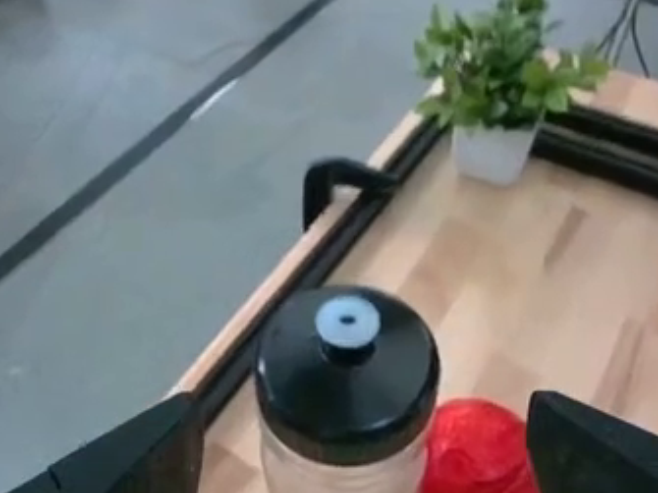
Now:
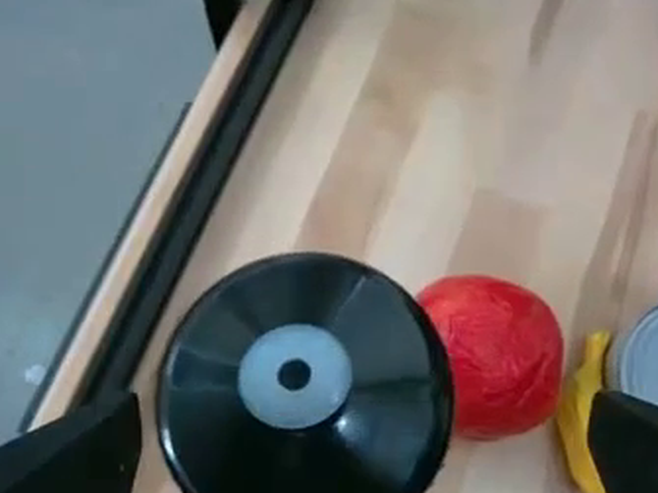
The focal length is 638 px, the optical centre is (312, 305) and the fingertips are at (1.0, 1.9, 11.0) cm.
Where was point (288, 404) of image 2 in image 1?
[340, 332]
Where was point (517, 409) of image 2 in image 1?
out of view
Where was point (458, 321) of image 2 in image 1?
[460, 423]
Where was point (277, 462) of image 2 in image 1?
[326, 386]
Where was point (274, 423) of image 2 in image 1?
[330, 340]
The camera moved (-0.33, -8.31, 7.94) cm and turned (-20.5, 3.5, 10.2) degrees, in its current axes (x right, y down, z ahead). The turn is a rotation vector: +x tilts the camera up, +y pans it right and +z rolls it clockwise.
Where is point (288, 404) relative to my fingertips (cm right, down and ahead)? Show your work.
In image 1: (340, 332)
Lens distortion: small
Without the rotation = (340, 332) rotated by (20.5, -3.5, -10.2) degrees = (285, 96)
Disparity in y = 96 − 404 = -308 px
Pixels from centre = 96 − 305 = -209 px
Depth = (focal length × move down − pixels from centre × move ahead) / disparity = (638 × (-8.31) − (-209) × 7.94) / (-308) = (-5301.78 − (-1659.46)) / (-308) = -3642.32 / (-308) = 11.8 cm
Right of the camera = (x − centre x) × depth / focal length = (288 − 312) × 11.8 / 638 = -0.4 cm
Down from the camera = (y − centre y) × depth / focal length = (404 − 305) × 11.8 / 638 = 1.8 cm
From the fingertips = (right, down, depth) − fingertips = (-0.4, 1.8, 11.8) − (1.0, 1.9, 11.0) = (-1.4, -0.1, 0.8) cm
If I closed now, would that point be between the fingertips? maybe
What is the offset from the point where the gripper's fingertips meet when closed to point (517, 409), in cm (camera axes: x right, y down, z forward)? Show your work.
In image 1: out of view, so can't triangulate
Estimated depth ≈ 27.6 cm
Right of the camera = (x − centre x) × depth / focal length = (517 − 312) × 27.6 / 638 = 8.9 cm
Down from the camera = (y − centre y) × depth / focal length = (409 − 305) × 27.6 / 638 = 4.5 cm
From the fingertips = (right, down, depth) − fingertips = (8.9, 4.5, 27.6) − (1.0, 1.9, 11.0) = (7.9, 2.6, 16.6) cm
If I closed now, would that point be between the fingertips? no
